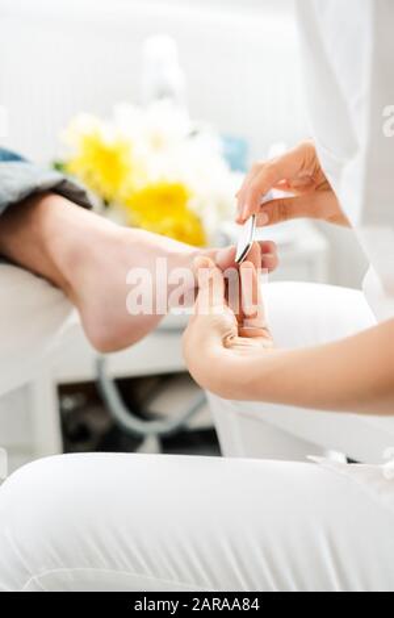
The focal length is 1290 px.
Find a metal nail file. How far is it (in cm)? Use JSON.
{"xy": [246, 239], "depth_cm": 134.0}
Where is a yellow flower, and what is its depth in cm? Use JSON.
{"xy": [166, 212], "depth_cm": 203.8}
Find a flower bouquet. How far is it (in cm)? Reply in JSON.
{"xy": [154, 170], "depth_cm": 199.9}
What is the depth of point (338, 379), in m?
1.100
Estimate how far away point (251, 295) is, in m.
1.321
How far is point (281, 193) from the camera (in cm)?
143.4
